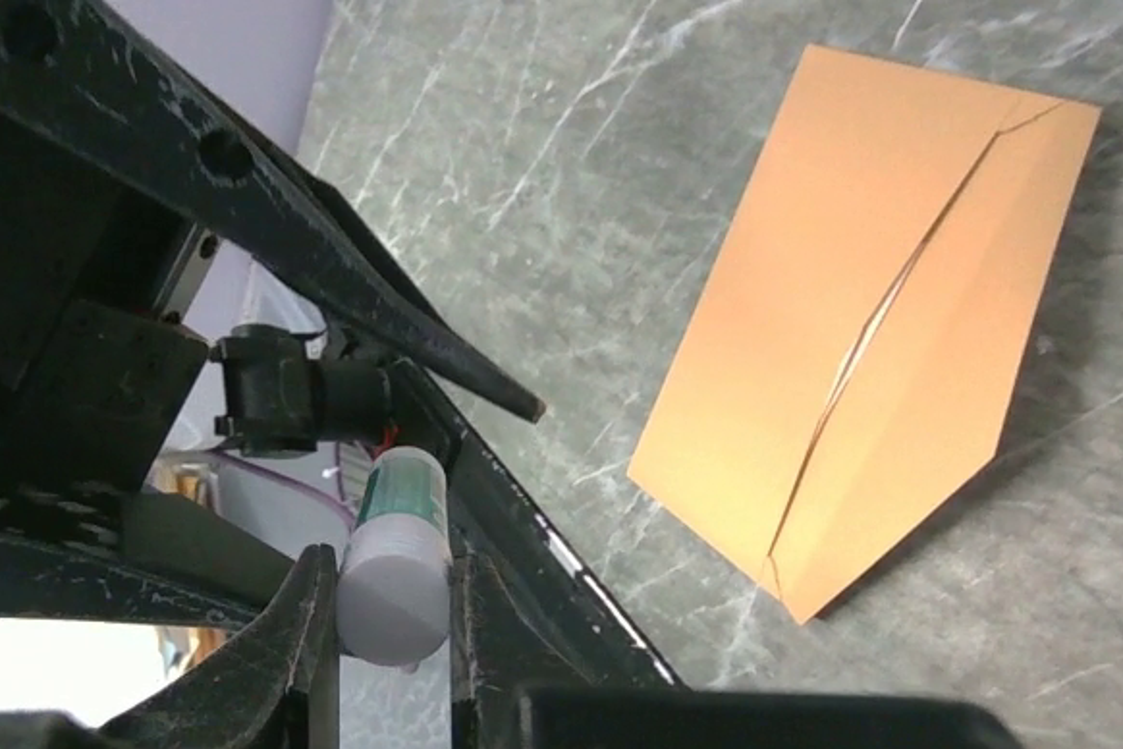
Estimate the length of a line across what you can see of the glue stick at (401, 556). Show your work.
True size ≈ 1.7 cm
Endpoints: (345, 555), (451, 558)
Size in the image = sqrt((451 - 345)^2 + (558 - 555)^2) = 106 px
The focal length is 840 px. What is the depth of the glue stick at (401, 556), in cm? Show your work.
Depth = focal length * true size / size in the image = 840 * 1.7 / 106 = 13.5 cm
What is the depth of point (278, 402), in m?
0.562
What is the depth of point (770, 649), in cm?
38.9
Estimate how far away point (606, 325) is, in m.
0.466
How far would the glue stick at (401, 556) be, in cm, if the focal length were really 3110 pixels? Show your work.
Depth = focal length * true size / size in the image = 3110 * 1.7 / 106 = 49.9 cm
